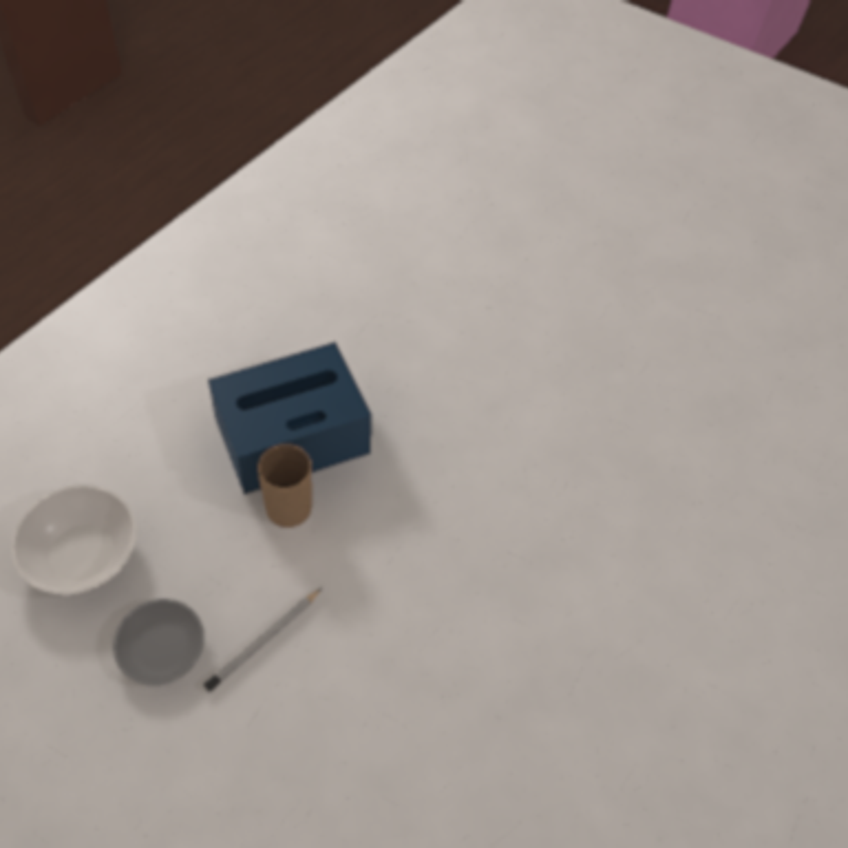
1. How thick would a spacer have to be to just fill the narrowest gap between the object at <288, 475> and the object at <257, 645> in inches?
3
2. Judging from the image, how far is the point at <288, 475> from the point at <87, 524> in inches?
8
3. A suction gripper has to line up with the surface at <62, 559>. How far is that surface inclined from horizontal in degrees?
1
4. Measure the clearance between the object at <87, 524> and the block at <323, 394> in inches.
4
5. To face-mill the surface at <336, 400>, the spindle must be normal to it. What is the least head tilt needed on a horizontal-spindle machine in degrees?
90
